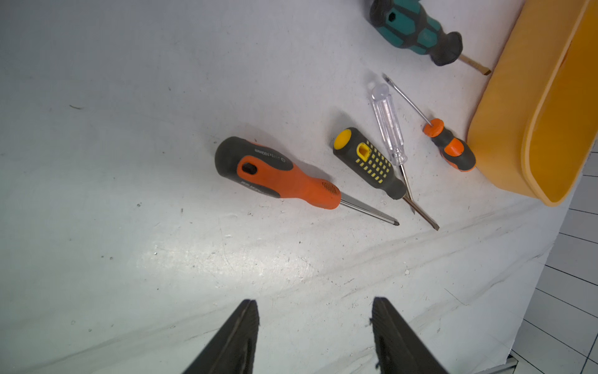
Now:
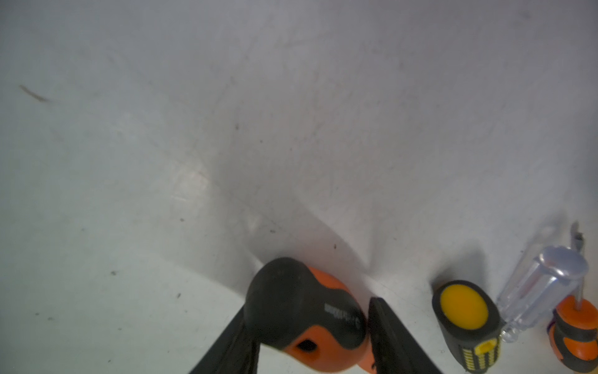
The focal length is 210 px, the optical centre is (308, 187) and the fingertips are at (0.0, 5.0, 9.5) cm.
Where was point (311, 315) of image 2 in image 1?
[245, 152]
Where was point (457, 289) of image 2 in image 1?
[338, 135]
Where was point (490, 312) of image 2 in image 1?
[352, 131]
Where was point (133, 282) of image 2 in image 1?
[151, 208]
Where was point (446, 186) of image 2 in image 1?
[290, 79]
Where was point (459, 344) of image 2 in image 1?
[350, 158]
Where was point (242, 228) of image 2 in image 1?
[198, 146]
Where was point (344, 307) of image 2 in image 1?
[270, 152]
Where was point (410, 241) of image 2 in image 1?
[295, 120]
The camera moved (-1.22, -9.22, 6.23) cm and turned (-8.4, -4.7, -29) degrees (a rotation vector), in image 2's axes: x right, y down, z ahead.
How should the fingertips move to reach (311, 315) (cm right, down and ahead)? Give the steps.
Same point in image 1: (245, 152)
Lens distortion: small
Without the rotation = (245, 152) rotated by (8.4, 4.7, 29) degrees = (293, 98)
Shift in y = 98 - 315 = -217 px
Pixels from centre = 98 - 187 = -89 px
Depth = (focal length · move down - pixels from centre · move ahead) / shift = (210 · (-9.22) - (-89) · 6.23) / (-217) = (-1936.2 - (-554.47)) / (-217) = -1381.73 / (-217) = 6.4 cm
Right of the camera ≈ 0.1 cm
Down from the camera ≈ 3.6 cm
Offset = (right, down, depth) - fingertips = (0.1, 3.6, 6.4) - (0.0, 5.0, 9.5) = (0.1, -1.4, -3.1) cm
If I closed now, would that point be between the fingertips? no
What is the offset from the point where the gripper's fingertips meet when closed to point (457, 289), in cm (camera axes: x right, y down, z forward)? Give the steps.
Same point in image 1: (338, 135)
Lens distortion: small
Without the rotation = (338, 135) rotated by (8.4, 4.7, 29) degrees = (388, 128)
Shift in y = 128 - 289 = -161 px
Pixels from centre = 128 - 187 = -59 px
Depth = (focal length · move down - pixels from centre · move ahead) / shift = (210 · (-9.22) - (-59) · 6.23) / (-161) = (-1936.2 - (-367.57)) / (-161) = -1568.63 / (-161) = 9.7 cm
Right of the camera ≈ 6.8 cm
Down from the camera ≈ 4.4 cm
Offset = (right, down, depth) - fingertips = (6.8, 4.4, 9.7) - (0.0, 5.0, 9.5) = (6.8, -0.6, 0.2) cm
If I closed now, would that point be between the fingertips? no
